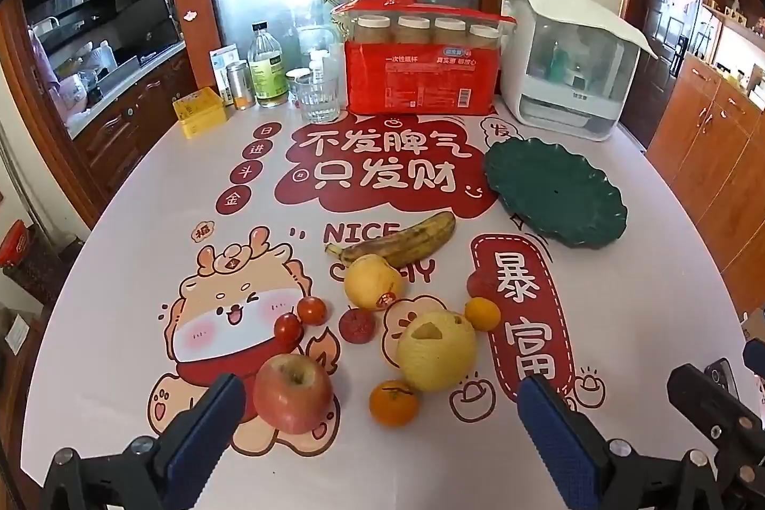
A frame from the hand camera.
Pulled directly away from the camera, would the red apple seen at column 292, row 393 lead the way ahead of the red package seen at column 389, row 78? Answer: no
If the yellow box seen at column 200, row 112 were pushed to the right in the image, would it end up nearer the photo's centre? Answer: yes
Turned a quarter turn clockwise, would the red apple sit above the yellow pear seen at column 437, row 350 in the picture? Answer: yes
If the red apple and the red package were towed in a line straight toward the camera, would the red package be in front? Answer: no
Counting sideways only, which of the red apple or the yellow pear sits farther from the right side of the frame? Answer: the red apple
